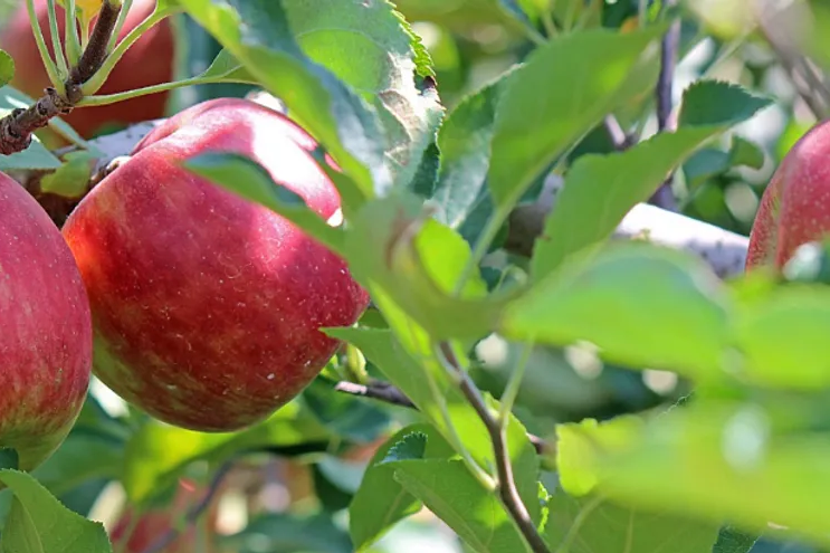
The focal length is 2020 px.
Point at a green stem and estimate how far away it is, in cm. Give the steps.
Pixel: (154, 89)
Opposite edges: (76, 107), (255, 82)
Apparent span = sqrt((255 - 76)^2 + (107 - 82)^2) = 181 px
Physical span ≈ 4.1 cm
Distance = focal length * physical span / apparent span = 2020 * 4.1 / 181 = 45.8 cm
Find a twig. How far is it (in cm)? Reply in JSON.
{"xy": [534, 535], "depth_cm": 38.4}
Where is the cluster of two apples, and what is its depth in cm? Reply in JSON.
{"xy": [40, 311], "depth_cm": 44.8}
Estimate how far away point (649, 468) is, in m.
0.27
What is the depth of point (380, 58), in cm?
42.9
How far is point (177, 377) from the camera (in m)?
0.49
